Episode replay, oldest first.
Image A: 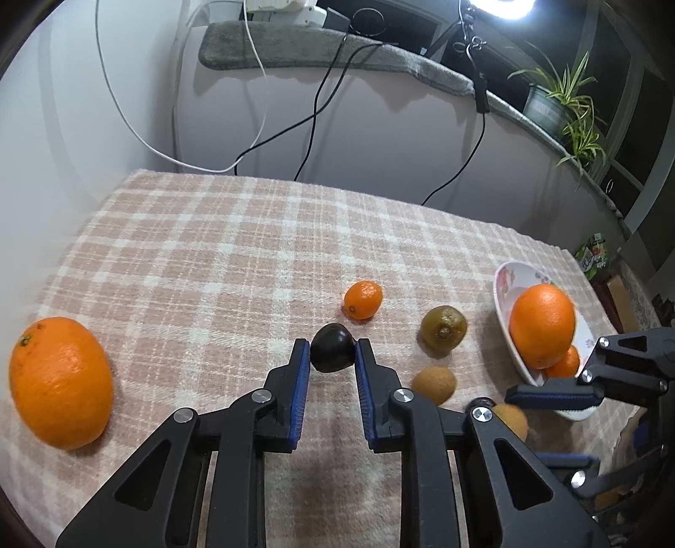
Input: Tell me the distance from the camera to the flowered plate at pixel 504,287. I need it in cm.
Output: about 20.6 cm
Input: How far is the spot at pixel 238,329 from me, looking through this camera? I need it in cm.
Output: about 14.8 cm
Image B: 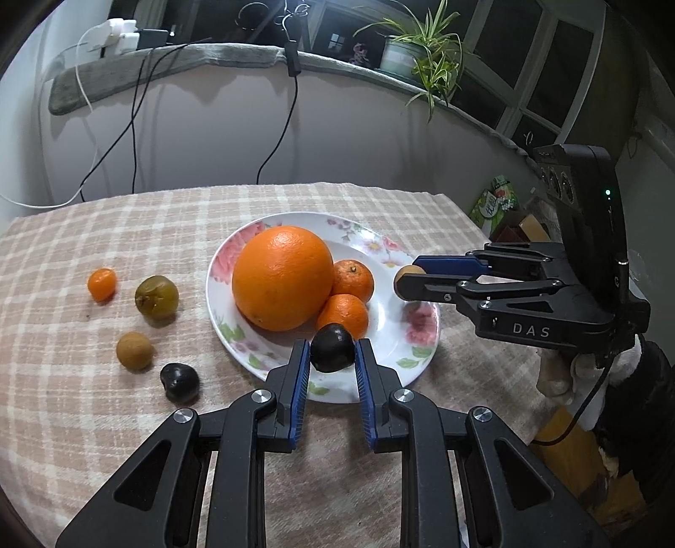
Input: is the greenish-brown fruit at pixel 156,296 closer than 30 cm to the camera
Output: yes
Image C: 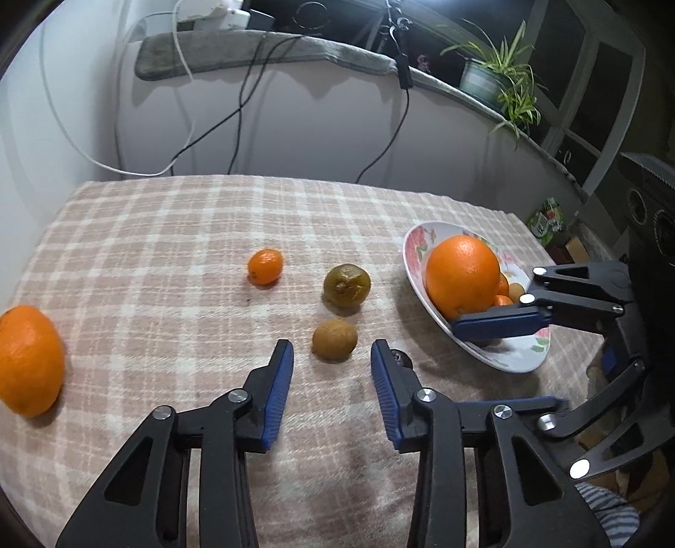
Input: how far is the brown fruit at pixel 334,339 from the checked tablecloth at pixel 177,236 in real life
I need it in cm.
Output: about 16.1 cm
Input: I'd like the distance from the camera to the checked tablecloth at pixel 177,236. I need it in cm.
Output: about 19.6 cm
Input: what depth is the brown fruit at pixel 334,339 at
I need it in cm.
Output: about 15.3 cm
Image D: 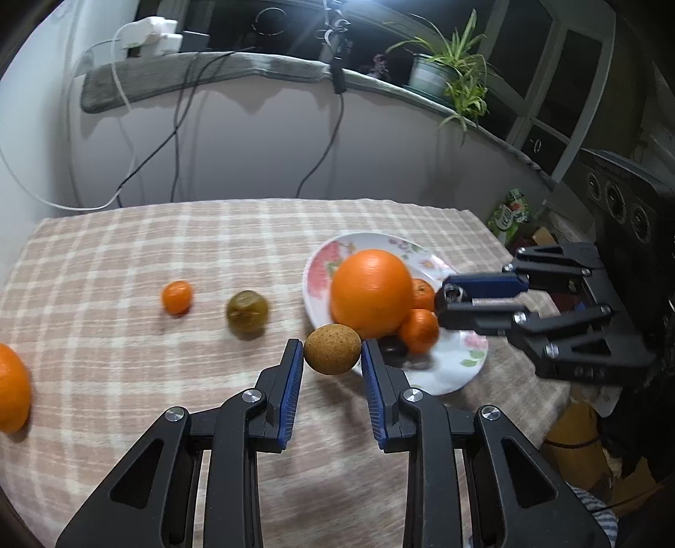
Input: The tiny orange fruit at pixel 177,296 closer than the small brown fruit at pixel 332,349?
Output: no
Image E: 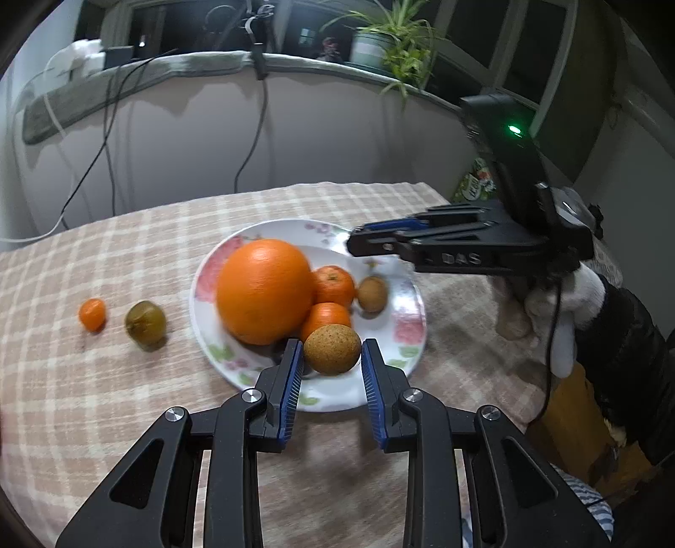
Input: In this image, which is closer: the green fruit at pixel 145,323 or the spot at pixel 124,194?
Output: the green fruit at pixel 145,323
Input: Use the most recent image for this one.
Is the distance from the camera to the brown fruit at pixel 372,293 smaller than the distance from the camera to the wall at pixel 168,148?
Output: yes
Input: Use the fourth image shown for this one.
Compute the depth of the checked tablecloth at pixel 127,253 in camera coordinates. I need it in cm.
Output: about 20.3 cm
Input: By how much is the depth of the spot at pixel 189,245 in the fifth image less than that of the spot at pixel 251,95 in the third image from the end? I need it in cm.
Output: 9.0 cm
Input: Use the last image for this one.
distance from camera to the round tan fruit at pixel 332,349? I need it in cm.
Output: about 11.4 cm
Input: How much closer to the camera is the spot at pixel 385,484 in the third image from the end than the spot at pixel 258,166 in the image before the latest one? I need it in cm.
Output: 32.9 cm
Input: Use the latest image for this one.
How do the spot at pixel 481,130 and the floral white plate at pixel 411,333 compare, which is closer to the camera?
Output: the spot at pixel 481,130
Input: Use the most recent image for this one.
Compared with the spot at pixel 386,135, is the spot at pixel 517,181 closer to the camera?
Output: yes
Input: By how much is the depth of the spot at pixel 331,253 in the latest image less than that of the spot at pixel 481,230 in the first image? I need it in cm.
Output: 7.3 cm
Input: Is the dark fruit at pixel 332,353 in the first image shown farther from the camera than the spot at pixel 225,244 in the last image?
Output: no
